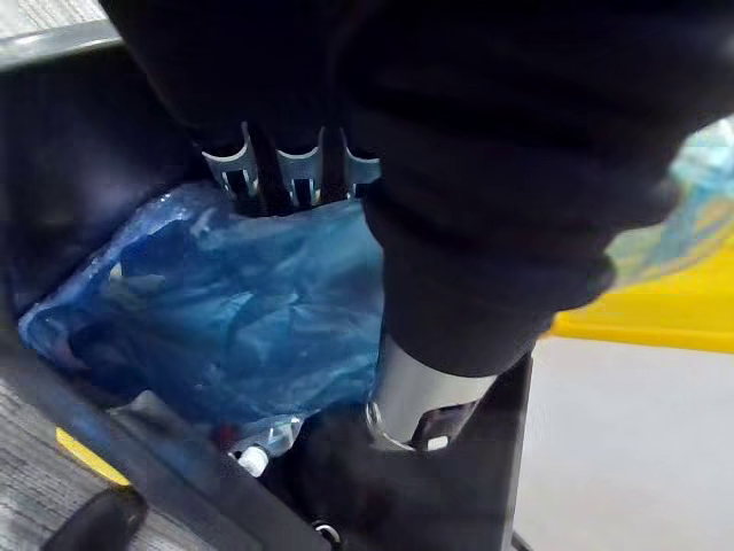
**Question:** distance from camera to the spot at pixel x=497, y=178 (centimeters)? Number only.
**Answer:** 7.7

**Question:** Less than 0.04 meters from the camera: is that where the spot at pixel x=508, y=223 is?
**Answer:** No

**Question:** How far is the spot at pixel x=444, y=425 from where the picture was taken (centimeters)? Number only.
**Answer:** 14.9

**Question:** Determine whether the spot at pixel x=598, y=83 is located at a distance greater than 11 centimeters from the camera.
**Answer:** No

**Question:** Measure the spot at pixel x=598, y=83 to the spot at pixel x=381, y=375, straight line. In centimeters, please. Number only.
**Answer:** 12.4

